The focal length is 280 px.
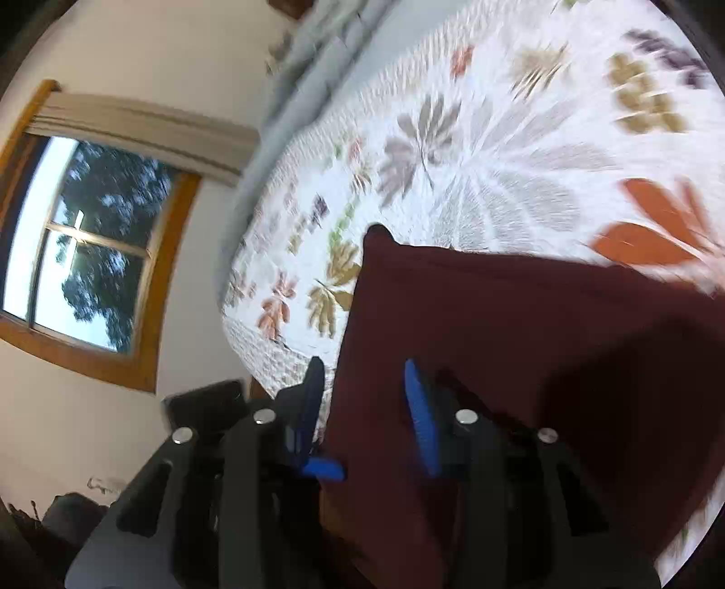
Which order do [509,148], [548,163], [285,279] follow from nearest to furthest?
[548,163], [509,148], [285,279]

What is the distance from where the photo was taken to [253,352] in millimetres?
637

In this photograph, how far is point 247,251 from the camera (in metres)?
0.925

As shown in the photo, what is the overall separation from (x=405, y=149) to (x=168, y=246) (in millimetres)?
1552

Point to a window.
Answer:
[86, 245]

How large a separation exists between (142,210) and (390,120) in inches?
62.69

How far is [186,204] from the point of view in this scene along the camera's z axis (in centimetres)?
134.3

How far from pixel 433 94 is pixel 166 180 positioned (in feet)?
5.416

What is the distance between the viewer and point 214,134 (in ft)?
4.185

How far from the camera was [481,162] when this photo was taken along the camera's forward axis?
0.732ft

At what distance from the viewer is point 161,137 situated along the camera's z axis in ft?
3.585

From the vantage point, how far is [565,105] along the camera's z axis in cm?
14.4

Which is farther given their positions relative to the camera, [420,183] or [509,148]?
[420,183]

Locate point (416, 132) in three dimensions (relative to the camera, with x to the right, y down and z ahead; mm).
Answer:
(73, -234, 337)

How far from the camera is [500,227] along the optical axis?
197 millimetres

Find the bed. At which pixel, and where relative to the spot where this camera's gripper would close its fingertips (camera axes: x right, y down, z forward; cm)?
[499,150], offset (12.2, -17.1, 7.7)

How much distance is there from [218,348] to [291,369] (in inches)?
52.70

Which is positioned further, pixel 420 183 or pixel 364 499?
pixel 420 183

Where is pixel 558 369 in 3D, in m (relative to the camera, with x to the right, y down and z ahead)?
(0.115, 0.042, 0.131)
